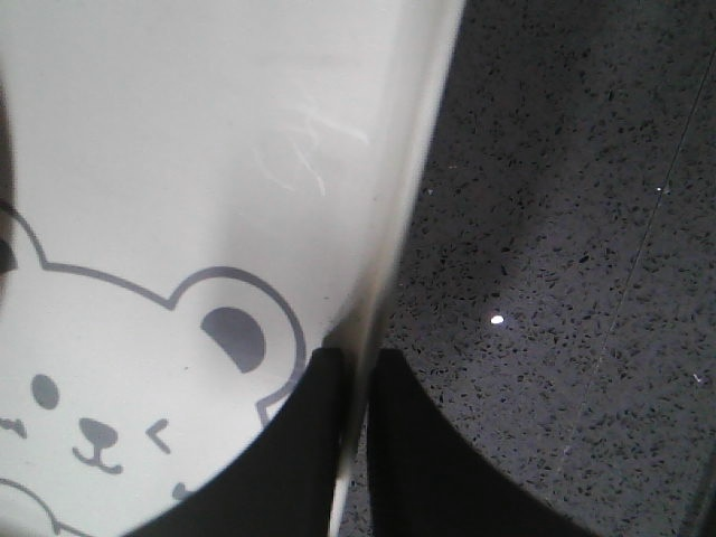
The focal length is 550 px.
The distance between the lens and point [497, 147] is 24.6 centimeters.
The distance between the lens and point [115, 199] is 13.3 centimeters.
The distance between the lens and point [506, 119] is 24.6 centimeters.
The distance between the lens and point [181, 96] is 12.0 centimeters.
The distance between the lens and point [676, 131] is 23.7 centimeters.
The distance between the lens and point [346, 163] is 11.8 centimeters.
